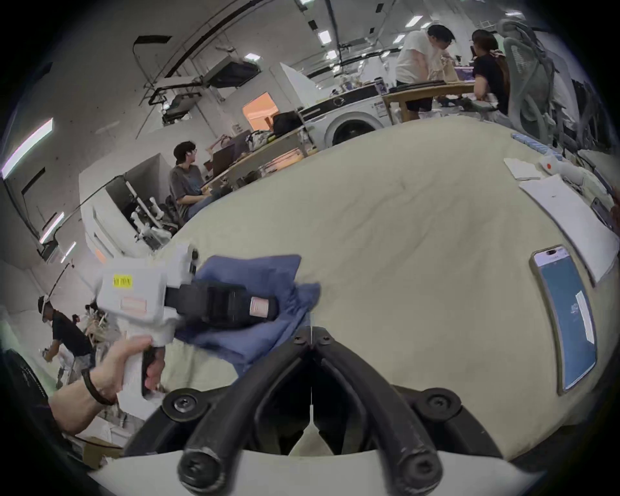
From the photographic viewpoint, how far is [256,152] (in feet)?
3.703

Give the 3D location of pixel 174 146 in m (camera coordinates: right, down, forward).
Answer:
(-3.916, -2.949, 3.806)

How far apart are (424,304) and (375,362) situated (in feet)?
0.231

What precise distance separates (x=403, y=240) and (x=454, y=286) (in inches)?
3.53

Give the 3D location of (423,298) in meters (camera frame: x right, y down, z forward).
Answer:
(0.109, 0.049, 0.151)

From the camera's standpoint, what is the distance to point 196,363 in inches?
8.44

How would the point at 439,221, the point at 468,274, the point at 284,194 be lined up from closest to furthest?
the point at 468,274, the point at 439,221, the point at 284,194

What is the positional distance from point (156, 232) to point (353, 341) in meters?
3.706

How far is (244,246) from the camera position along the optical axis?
1.332 ft

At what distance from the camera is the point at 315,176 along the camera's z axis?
592 mm

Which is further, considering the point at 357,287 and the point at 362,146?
the point at 362,146

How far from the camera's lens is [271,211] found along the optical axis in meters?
0.509

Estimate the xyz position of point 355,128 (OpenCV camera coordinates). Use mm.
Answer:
(324, -855, 1107)

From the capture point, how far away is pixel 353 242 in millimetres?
254

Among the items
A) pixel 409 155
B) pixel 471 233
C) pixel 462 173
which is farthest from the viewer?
pixel 409 155

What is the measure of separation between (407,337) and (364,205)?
0.236 metres

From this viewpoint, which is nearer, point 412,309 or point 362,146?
point 412,309

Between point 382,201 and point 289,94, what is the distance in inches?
249.81

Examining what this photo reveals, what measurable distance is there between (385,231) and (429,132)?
0.601 meters

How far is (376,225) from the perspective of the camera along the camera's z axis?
259mm

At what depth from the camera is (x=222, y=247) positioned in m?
0.475

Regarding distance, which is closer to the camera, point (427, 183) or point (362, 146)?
point (427, 183)

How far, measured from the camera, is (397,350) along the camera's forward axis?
0.428 feet
